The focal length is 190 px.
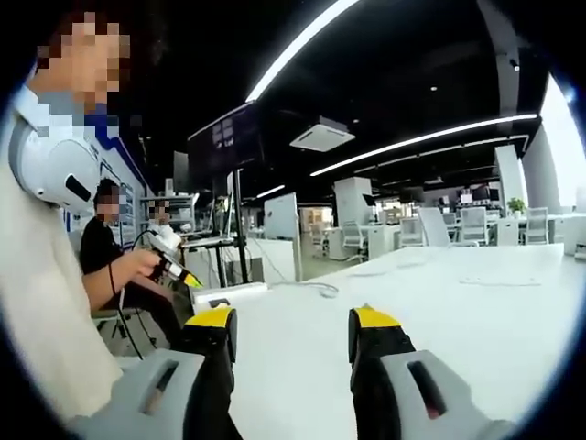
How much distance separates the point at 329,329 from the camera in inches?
11.97

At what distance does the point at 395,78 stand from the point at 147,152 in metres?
4.980

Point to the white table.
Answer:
(476, 321)

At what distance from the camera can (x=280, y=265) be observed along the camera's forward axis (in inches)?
83.35

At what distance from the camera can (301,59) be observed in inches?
66.97

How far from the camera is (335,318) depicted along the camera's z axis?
0.345 metres

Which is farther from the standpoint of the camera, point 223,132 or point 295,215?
point 295,215

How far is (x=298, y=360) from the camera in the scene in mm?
221

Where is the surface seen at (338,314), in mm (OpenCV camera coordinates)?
(95, 189, 358)

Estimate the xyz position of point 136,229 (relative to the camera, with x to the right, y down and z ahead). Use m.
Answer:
(-3.512, 0.150, 3.318)

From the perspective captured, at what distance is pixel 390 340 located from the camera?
6.9 centimetres

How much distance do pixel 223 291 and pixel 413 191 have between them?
4331 mm

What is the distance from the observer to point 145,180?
13.539 feet

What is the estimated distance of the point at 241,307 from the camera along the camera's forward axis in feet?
1.393

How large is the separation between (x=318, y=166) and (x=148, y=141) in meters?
4.266

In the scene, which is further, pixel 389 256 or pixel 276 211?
pixel 276 211

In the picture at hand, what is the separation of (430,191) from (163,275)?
656.7 centimetres

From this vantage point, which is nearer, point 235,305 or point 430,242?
point 235,305
